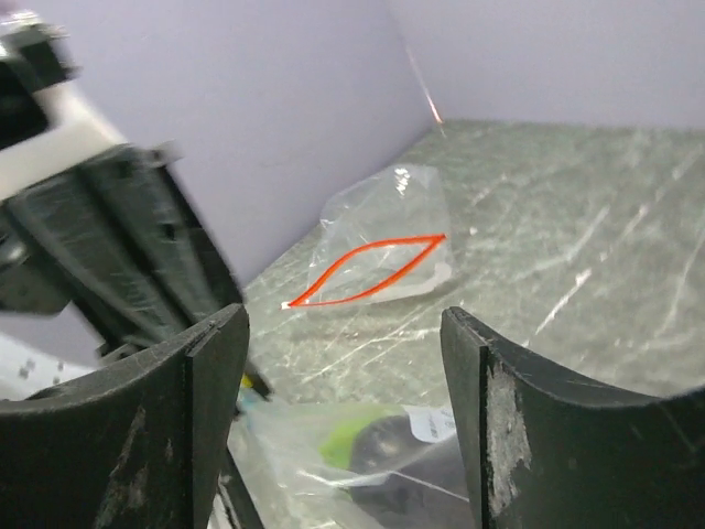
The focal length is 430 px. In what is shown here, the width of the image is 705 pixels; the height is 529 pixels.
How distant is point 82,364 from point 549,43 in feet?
2.986

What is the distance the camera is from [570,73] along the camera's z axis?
64.5 centimetres

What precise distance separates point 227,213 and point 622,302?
62.7cm

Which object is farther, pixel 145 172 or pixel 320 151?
pixel 320 151

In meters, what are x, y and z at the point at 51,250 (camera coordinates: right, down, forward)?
(-0.123, -0.004, 0.170)

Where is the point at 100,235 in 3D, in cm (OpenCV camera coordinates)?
(-10.6, -1.1, 17.5)

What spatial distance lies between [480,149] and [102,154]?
2.279ft

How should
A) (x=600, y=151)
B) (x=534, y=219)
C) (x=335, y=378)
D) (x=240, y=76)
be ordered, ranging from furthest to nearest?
(x=240, y=76) > (x=600, y=151) > (x=534, y=219) > (x=335, y=378)

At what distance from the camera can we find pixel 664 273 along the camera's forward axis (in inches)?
16.91

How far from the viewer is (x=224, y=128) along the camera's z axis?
0.739 m

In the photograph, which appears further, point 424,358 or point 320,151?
point 320,151

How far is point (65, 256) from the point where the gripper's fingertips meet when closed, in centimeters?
11.7

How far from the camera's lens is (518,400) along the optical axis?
0.077m

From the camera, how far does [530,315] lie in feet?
1.536

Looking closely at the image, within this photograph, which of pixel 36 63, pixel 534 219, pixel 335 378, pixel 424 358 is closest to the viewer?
pixel 36 63

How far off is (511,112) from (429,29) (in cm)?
22.1

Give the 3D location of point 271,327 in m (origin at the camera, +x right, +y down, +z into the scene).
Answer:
(-0.139, 0.103, 0.673)

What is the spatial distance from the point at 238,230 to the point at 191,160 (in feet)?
0.489

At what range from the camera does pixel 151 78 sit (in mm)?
662

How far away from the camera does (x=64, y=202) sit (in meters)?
0.170

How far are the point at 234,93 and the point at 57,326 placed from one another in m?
0.481

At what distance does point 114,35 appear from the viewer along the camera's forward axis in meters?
0.622

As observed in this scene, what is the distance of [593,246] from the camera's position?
497 mm

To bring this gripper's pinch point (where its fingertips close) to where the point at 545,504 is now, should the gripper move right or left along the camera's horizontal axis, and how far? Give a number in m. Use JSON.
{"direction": "right", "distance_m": 0.034}

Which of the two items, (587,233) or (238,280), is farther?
(238,280)

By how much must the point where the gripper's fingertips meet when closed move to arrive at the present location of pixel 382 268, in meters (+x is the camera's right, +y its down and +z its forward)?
(0.035, -0.007, 0.474)

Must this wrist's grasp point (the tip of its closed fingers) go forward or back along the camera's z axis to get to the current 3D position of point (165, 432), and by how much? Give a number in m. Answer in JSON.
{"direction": "back", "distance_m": 0.065}
